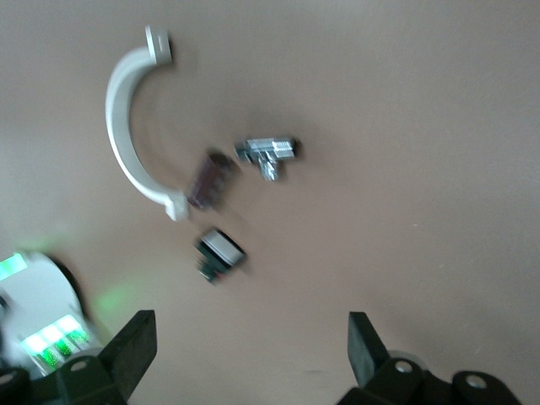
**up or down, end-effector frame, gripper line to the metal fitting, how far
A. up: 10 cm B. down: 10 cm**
A. up: 10 cm

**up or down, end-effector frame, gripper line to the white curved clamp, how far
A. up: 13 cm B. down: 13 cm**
A. up: 13 cm

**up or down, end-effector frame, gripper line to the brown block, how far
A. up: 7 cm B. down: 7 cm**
A. up: 7 cm

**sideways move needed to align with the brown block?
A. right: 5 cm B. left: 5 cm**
B. left: 5 cm

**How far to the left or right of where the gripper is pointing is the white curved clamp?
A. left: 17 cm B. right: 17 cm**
A. left: 17 cm

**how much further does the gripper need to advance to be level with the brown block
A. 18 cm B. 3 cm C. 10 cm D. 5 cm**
A. 18 cm

